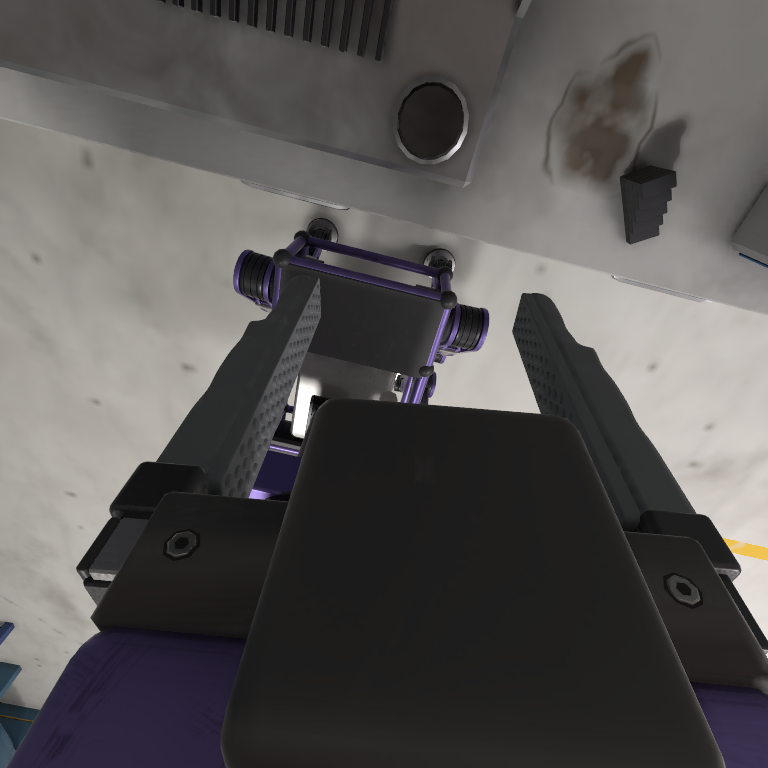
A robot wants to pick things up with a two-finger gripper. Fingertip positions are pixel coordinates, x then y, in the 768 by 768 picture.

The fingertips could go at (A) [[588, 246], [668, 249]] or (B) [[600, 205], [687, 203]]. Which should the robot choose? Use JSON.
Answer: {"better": "B", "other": "slips"}

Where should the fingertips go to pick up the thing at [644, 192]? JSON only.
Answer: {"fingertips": [[614, 218], [674, 197]]}

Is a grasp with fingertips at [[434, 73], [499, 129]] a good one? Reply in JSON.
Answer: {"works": false, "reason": "slips"}

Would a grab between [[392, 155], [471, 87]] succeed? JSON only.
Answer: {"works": true}

